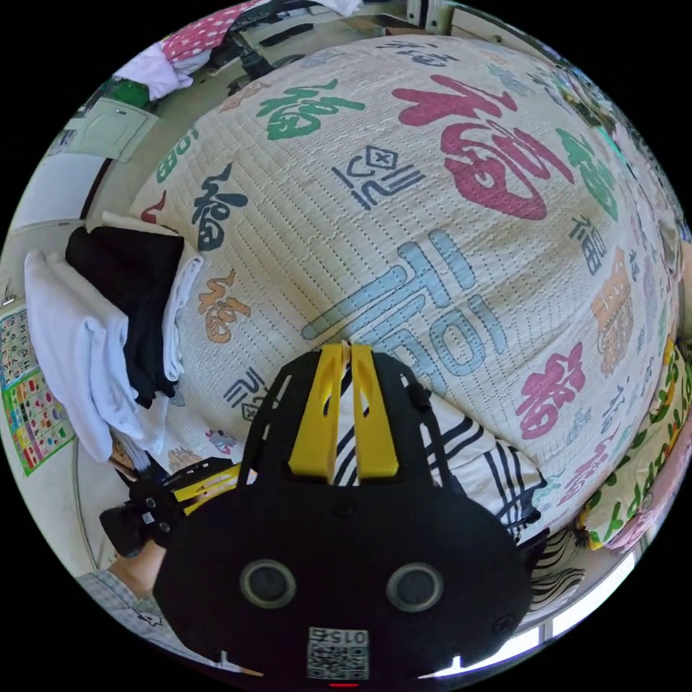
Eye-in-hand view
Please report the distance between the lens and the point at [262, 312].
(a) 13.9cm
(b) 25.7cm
(a)
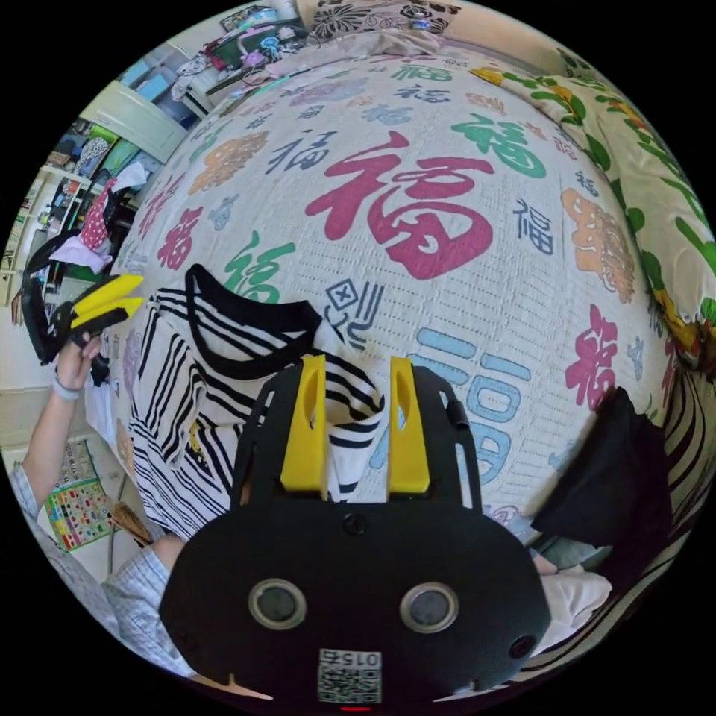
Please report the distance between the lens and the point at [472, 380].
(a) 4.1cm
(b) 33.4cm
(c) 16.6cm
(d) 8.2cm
(c)
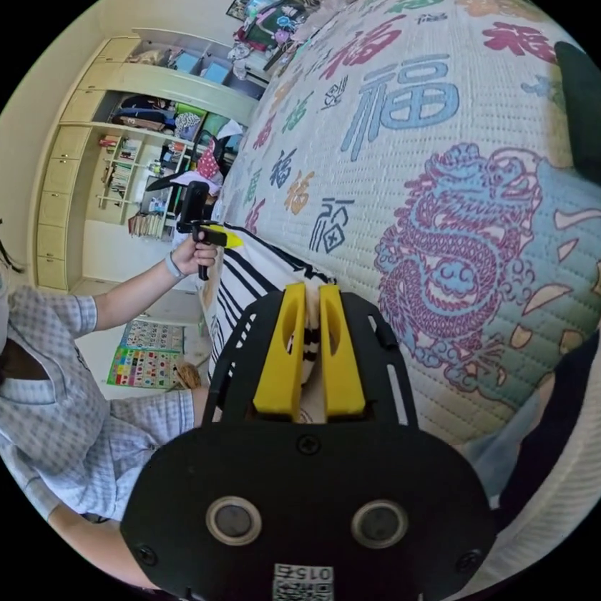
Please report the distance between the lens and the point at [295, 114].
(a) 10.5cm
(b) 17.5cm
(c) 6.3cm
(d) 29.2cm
(d)
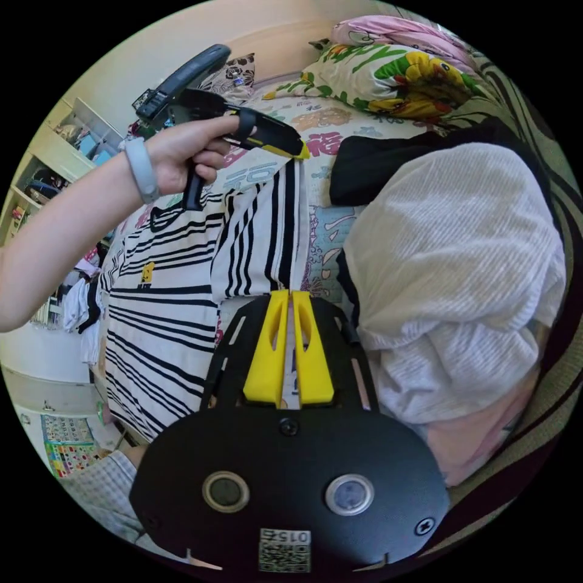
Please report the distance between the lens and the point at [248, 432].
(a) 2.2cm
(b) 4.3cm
(b)
